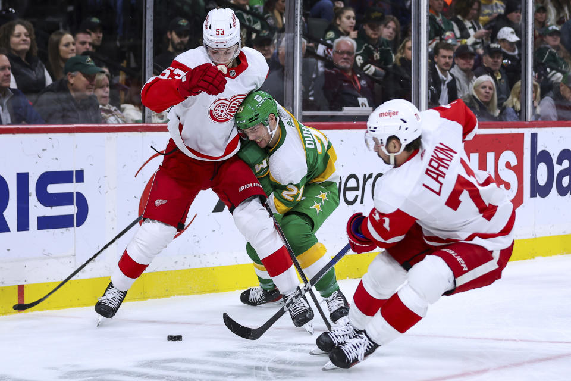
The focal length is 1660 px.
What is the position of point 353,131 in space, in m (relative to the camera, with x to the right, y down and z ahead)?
(0.40, -0.35, 9.81)

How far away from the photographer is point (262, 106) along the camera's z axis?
22.1ft

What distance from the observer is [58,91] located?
835 centimetres

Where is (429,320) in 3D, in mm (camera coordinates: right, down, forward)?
(630, 570, 7277)

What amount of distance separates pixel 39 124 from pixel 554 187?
4689 mm

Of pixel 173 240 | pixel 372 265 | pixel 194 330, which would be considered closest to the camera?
pixel 372 265

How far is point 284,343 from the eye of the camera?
21.2 ft

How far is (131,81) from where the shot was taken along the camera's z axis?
8.87 metres

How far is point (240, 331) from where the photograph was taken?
6281 millimetres

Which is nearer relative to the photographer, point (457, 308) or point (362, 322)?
point (362, 322)

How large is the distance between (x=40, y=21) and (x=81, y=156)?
2.55 feet

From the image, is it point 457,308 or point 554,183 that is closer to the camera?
point 457,308

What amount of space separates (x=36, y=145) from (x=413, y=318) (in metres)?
2.89

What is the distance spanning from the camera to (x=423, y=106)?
10.9 metres

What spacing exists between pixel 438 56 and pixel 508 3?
3.36ft

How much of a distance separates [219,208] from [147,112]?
639mm

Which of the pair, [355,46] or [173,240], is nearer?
[173,240]

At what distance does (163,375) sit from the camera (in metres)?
5.52

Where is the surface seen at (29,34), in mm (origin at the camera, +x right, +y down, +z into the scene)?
(-1258, -767, 8148)

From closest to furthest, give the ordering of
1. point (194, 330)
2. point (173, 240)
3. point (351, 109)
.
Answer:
point (194, 330), point (173, 240), point (351, 109)

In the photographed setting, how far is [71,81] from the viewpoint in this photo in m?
8.48

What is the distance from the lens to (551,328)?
6.92 m

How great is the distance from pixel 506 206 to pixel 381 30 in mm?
5243
